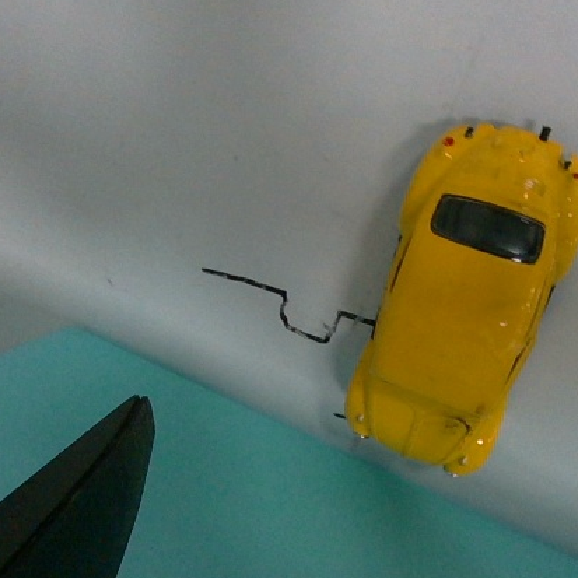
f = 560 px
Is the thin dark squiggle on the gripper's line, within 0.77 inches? no
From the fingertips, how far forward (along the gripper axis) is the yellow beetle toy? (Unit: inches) 1.4 inches in the pointing direction.
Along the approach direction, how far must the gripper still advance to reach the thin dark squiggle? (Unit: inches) The thin dark squiggle is 3.4 inches ahead.
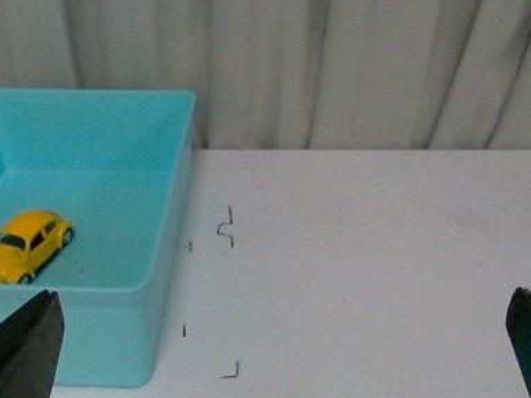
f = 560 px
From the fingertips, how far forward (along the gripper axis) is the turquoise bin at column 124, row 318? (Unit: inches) 6.7 inches in the pointing direction.
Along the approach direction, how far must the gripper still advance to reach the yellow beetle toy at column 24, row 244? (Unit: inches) The yellow beetle toy at column 24, row 244 is 11.2 inches ahead.
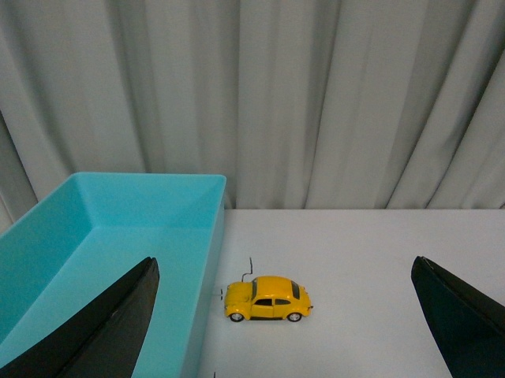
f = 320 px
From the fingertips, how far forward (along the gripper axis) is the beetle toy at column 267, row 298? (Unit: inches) 6.9 inches in the pointing direction.
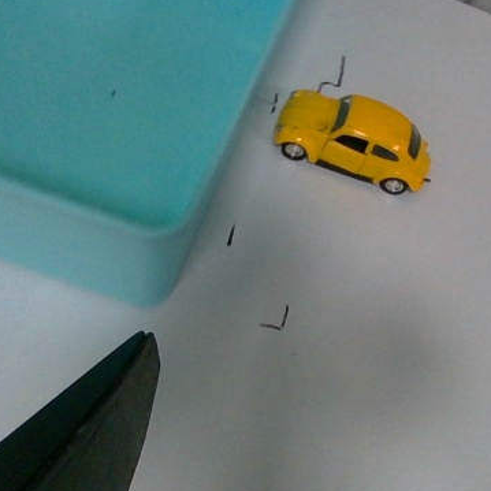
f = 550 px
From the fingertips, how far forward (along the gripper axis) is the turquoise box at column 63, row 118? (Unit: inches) 8.9 inches in the pointing direction.
